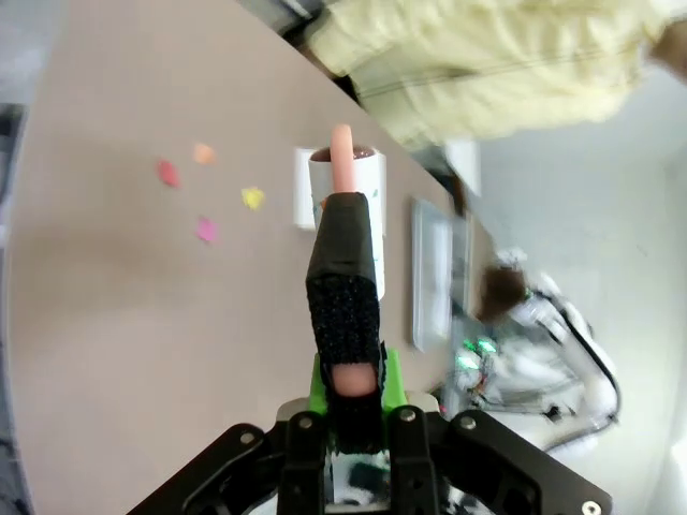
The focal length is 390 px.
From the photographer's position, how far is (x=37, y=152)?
0.670 ft

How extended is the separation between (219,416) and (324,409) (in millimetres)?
313

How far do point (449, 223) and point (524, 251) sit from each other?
3.231 m

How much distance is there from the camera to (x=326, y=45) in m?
0.617

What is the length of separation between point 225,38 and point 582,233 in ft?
13.467

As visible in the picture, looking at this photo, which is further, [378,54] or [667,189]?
[667,189]

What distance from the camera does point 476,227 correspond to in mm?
2449

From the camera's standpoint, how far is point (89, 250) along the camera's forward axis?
0.253 metres

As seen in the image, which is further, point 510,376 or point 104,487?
point 510,376

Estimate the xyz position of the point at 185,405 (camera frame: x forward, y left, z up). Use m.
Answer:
(0.337, 0.159, -0.123)

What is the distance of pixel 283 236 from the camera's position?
1.556 feet

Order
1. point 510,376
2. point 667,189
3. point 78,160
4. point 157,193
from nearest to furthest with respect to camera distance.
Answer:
point 78,160 → point 157,193 → point 510,376 → point 667,189

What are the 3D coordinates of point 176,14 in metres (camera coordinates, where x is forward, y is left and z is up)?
(0.297, 0.174, 0.263)

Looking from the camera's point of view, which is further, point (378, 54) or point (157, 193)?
point (378, 54)

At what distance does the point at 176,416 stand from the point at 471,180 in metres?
1.686

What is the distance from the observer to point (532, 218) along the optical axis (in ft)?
12.751

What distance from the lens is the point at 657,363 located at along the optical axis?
116.62 inches

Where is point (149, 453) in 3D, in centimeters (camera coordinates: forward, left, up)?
(29.5, 18.3, -16.0)

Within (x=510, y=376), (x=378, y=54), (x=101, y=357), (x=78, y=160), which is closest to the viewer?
(x=78, y=160)

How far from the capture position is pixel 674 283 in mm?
2903

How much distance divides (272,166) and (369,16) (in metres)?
0.348

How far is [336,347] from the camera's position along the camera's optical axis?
10.7cm

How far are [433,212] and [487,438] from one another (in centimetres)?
97.9
